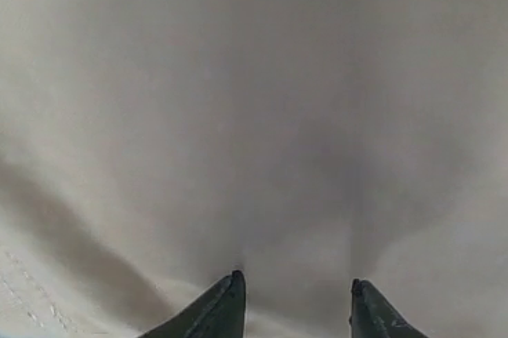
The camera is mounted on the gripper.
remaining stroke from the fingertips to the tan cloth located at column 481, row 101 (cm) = 3.1
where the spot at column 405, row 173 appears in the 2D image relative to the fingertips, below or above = above
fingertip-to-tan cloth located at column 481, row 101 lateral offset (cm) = right by 4.7
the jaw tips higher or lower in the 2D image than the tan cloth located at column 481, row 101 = lower
